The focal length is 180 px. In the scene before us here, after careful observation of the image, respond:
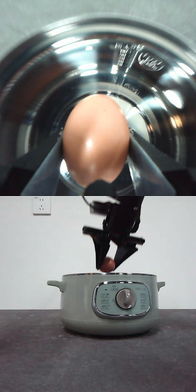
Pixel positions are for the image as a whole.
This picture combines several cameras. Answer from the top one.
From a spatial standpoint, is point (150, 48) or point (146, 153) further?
point (150, 48)

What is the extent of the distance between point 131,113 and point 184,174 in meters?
0.210

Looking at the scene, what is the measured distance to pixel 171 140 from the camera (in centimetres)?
23.7

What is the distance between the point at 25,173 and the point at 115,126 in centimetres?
5.3

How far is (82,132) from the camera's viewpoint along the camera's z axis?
0.100 m

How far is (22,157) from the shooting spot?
88 mm

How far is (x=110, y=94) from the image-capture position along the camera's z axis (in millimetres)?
269

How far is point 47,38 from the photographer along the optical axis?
0.171 metres

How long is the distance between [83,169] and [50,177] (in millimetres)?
18

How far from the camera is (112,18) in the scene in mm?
176

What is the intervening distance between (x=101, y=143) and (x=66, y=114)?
7.01 inches

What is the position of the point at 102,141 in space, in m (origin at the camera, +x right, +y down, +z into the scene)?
(0.002, 0.023, 0.096)

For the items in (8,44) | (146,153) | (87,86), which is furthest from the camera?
(8,44)

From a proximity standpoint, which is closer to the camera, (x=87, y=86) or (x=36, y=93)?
(x=36, y=93)

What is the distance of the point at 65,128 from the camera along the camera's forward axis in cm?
11.4

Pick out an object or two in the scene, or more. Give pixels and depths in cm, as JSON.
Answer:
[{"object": "egg", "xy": [96, 139], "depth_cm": 9.6}]

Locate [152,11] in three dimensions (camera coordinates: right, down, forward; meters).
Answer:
(0.101, -0.162, 0.344)

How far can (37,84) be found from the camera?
20.9cm
